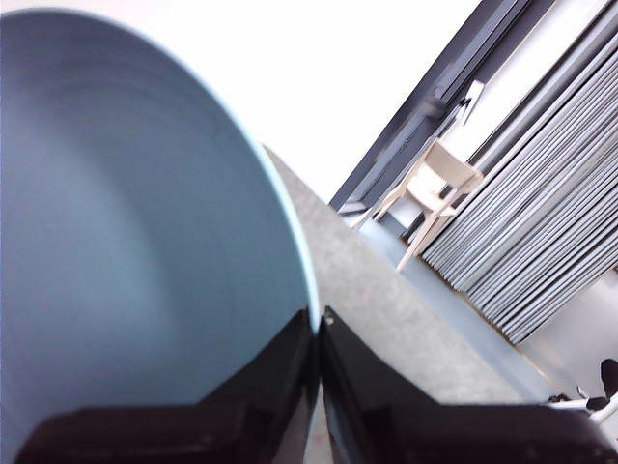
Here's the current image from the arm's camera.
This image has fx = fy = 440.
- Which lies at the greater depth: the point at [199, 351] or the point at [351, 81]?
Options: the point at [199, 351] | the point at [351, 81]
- the point at [351, 81]
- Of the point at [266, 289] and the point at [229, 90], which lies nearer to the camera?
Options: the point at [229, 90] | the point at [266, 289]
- the point at [266, 289]
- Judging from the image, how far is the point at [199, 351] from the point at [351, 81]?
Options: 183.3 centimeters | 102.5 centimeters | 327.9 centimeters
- 102.5 centimeters
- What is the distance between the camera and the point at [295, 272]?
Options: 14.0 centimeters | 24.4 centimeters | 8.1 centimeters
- 14.0 centimeters
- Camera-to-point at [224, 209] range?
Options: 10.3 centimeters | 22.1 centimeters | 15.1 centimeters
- 15.1 centimeters
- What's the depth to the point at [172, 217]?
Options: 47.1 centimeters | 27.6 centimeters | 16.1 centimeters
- 16.1 centimeters
